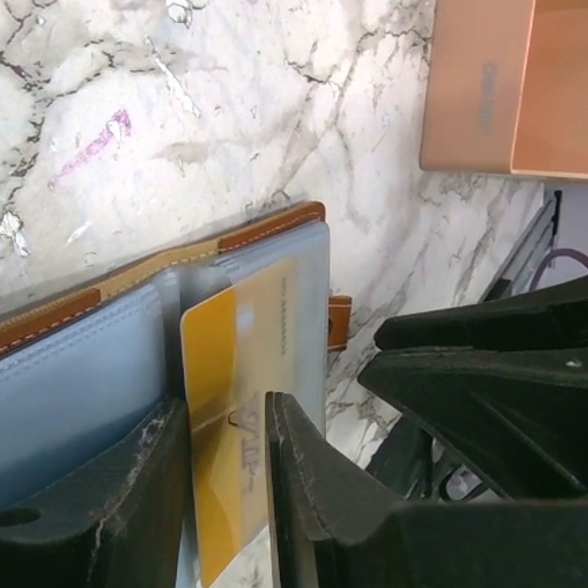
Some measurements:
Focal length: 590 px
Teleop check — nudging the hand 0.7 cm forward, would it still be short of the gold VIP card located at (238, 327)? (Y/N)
Y.
